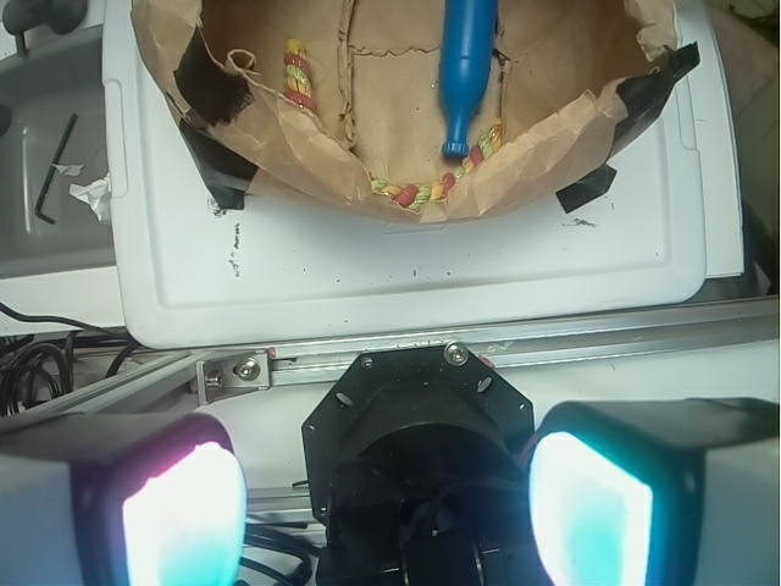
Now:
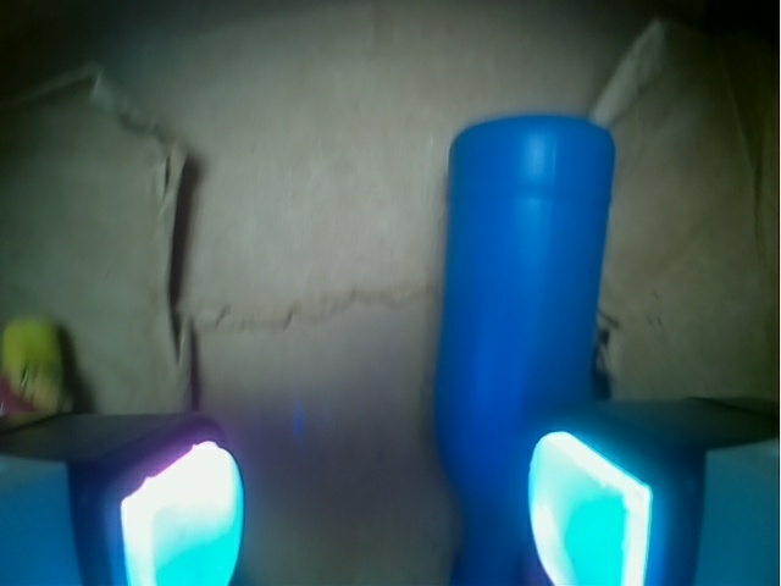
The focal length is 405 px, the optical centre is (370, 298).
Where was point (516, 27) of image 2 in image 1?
out of view
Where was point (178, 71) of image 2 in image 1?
out of view
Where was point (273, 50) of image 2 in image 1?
out of view
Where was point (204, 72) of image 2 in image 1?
out of view
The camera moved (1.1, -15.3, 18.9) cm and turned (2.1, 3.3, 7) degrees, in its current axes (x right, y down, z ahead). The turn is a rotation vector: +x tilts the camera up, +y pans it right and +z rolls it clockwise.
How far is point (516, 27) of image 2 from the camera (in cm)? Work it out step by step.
Match in image 1: out of view, so can't triangulate
Depth ≈ 10.1 cm
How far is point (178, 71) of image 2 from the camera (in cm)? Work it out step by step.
Match in image 1: out of view, so can't triangulate
Depth ≈ 9.8 cm
